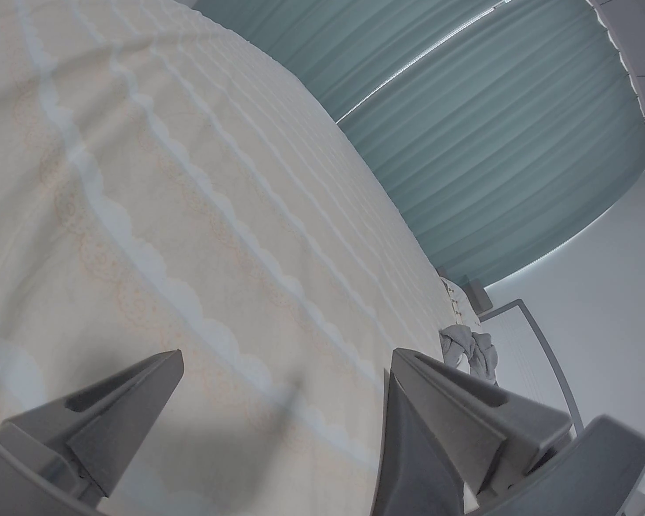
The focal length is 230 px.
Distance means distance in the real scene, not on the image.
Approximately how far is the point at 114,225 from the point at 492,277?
223.1 cm

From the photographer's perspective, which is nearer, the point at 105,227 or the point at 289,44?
the point at 105,227

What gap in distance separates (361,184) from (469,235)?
4.369ft

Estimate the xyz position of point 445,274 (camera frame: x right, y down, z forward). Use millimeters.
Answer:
(1002, 142, 1779)

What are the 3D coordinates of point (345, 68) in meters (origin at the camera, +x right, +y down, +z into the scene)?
(0.193, -1.218, 1.216)

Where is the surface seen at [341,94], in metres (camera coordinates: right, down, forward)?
(0.158, -1.068, 1.307)

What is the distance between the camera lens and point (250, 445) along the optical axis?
0.308 ft

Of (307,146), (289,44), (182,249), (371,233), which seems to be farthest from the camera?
(289,44)

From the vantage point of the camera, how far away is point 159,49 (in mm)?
161

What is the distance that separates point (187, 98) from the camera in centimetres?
17.3

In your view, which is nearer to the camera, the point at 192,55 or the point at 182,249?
the point at 182,249

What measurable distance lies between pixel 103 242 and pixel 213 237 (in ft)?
0.228

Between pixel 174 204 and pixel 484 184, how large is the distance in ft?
5.939

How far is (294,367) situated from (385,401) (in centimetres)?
14.2

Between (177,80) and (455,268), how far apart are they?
2013 mm

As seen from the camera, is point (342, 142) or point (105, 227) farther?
point (342, 142)

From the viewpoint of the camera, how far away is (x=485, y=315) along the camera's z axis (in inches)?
57.80

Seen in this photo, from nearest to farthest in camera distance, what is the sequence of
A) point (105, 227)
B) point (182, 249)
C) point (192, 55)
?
1. point (105, 227)
2. point (182, 249)
3. point (192, 55)

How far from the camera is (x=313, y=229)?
265mm

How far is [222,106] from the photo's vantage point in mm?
224

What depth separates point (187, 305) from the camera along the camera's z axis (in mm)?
105

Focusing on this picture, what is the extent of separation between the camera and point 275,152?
0.282m

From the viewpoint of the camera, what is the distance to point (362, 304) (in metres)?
0.278
